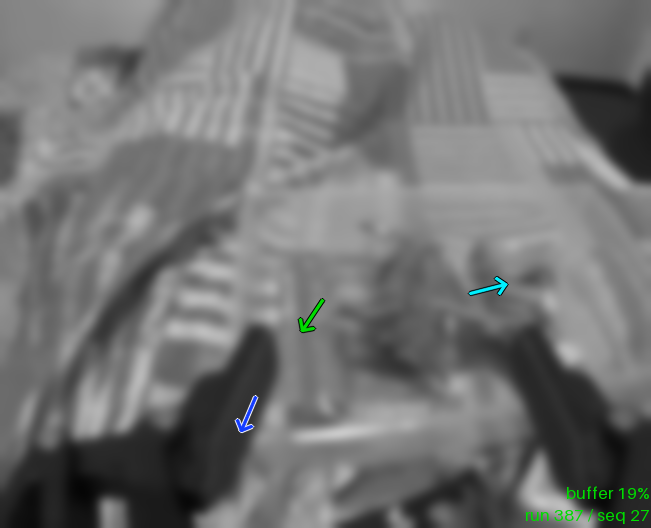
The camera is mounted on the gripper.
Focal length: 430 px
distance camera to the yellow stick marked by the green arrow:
23.8 cm.
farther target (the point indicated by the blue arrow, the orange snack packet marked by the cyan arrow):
The orange snack packet marked by the cyan arrow.
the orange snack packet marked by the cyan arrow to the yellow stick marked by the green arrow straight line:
11.4 cm.
